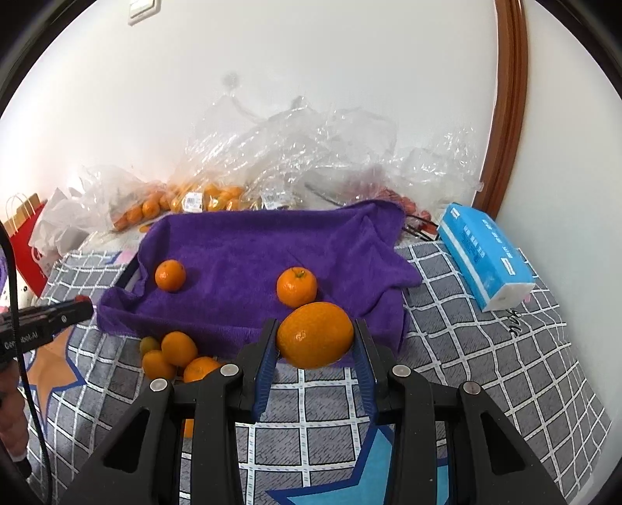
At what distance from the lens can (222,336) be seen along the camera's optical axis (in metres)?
0.191

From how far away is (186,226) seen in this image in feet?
1.105

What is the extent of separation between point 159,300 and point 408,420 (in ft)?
0.959

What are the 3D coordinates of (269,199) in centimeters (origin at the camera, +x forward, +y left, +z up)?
(37.2, 7.3, 10.5)

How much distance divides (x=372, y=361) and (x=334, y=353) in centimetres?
2.1

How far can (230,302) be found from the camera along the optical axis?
0.255 meters

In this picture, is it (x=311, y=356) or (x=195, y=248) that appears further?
(x=195, y=248)

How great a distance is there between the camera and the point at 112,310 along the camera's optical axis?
0.634 ft

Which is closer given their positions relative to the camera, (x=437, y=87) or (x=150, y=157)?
(x=437, y=87)

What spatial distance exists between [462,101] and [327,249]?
44.2 centimetres

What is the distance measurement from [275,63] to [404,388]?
0.490 metres

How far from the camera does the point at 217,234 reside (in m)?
0.343

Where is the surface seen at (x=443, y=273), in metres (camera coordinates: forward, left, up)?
(0.280, -0.167, -0.012)

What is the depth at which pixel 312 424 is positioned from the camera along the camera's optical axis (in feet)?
0.533

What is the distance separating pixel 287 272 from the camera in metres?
0.243

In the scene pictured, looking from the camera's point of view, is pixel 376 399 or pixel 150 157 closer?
pixel 376 399

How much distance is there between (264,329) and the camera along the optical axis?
104 millimetres
